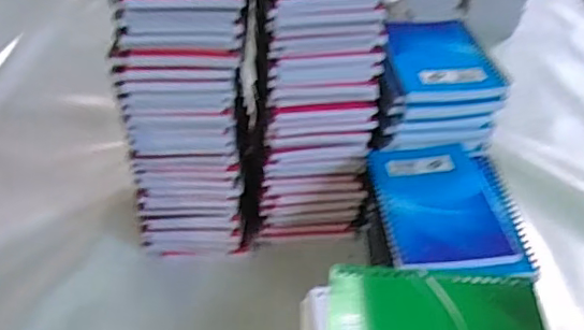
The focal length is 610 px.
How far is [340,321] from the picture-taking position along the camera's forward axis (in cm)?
36.9

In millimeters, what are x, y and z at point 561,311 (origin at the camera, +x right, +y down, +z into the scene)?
(215, 116, 486)

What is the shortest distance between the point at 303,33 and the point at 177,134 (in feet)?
0.446

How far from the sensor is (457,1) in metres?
0.969

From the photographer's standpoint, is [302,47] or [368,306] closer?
[368,306]

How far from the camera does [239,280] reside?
0.540 m

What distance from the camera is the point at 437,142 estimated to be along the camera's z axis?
1.646 ft

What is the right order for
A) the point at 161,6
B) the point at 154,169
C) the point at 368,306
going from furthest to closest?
the point at 154,169, the point at 161,6, the point at 368,306

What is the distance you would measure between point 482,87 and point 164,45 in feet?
0.822

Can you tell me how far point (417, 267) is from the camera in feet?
1.328

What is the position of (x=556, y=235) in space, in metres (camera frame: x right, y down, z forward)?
(0.250, 0.067, 0.577)

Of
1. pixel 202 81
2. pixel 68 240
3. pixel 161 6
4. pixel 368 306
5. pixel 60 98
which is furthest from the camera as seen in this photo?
pixel 60 98

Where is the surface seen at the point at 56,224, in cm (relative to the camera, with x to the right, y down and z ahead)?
(-24.0, 6.0, 61.6)

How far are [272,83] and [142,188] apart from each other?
15.8cm

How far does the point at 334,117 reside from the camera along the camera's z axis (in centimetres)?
49.6

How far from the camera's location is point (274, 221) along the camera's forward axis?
1.844 ft

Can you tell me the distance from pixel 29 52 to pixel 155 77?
54.7 centimetres

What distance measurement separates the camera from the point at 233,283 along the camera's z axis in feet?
1.765

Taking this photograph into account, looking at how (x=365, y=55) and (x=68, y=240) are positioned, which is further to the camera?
(x=68, y=240)

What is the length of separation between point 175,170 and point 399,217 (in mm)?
202

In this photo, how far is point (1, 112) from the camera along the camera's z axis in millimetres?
796

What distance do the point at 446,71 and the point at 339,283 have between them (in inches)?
8.09

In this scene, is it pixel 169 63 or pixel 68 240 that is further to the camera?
pixel 68 240
